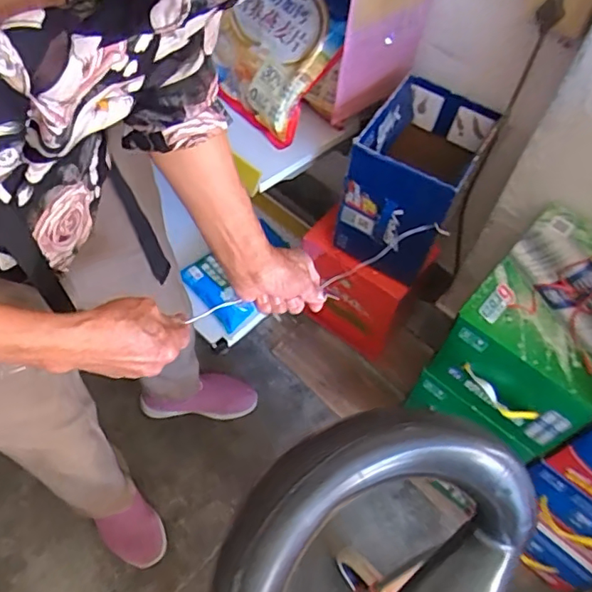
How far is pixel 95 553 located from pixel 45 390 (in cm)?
60.0

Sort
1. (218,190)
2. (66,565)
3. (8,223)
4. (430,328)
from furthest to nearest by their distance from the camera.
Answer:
(430,328), (66,565), (218,190), (8,223)

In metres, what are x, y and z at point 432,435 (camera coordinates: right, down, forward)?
(0.053, 0.054, 0.210)

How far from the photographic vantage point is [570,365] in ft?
2.272

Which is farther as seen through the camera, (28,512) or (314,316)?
(314,316)

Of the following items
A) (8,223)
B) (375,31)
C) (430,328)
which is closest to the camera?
(8,223)

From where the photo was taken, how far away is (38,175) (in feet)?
1.358

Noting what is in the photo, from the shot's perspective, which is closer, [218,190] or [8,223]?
[8,223]

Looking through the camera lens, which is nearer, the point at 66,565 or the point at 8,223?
the point at 8,223

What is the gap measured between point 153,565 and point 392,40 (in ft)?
3.265

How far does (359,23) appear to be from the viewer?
2.646ft

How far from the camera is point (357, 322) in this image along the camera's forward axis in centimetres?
116.0

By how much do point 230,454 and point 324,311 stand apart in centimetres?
38.1

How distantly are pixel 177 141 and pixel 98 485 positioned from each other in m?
0.550

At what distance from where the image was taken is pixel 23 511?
1.034 m

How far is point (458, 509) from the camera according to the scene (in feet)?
3.504

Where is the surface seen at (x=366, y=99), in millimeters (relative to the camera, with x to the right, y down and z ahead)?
(128, -358, 986)

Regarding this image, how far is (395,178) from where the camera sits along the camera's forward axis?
84.5 cm

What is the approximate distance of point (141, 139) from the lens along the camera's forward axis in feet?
1.481

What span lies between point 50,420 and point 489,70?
82.7 cm

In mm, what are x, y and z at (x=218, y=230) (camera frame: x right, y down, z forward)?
(-73, -61, 504)

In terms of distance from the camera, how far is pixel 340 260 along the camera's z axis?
105.9 cm

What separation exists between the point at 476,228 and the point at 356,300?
272mm
